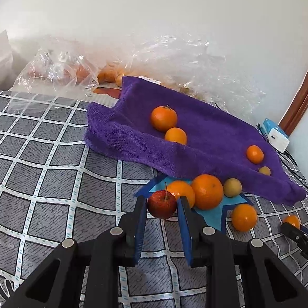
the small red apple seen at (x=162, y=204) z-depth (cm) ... 11.1
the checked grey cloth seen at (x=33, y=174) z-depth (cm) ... 12.9
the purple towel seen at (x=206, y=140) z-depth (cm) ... 28.0
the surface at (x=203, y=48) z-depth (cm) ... 30.7
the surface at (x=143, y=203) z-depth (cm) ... 10.3
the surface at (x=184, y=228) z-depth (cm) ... 8.3
